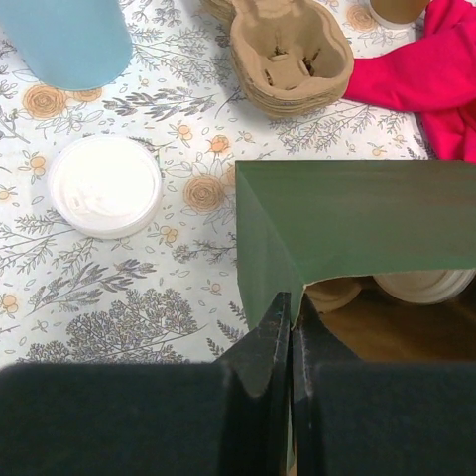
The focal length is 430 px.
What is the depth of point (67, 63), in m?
0.390
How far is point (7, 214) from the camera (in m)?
0.381
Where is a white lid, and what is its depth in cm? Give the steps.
Pixel: (104, 182)
Edge pixels: (49, 186), (160, 186)
Size in pixels = 160 - 49 = 111 px
Actual size ~ 9.2 cm
Depth = focal length * actual size / size in pixels = 430 * 9.2 / 111 = 35.6 cm
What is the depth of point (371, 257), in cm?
13.2
